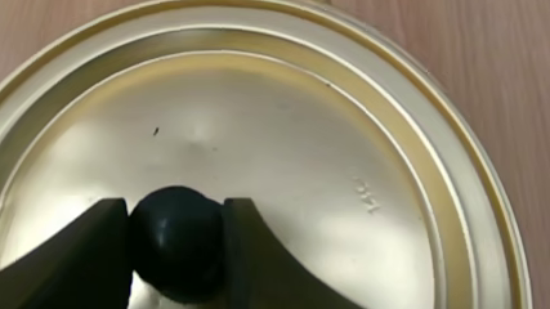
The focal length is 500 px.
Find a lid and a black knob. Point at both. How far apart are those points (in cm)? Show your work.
Lid: pixel (271, 99), depth ≈ 15.7 cm
Black knob: pixel (177, 231), depth ≈ 11.3 cm
Offset in the image plane ≈ 3.8 cm
Depth offset = 15.7 - 11.3 = 4.4 cm
Total distance = √(offset in the image plane² + depth offset²) = √(3.8² + 4.4²) = 5.8 cm
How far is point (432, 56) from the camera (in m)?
0.23
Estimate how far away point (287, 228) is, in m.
0.14
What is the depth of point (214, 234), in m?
0.12
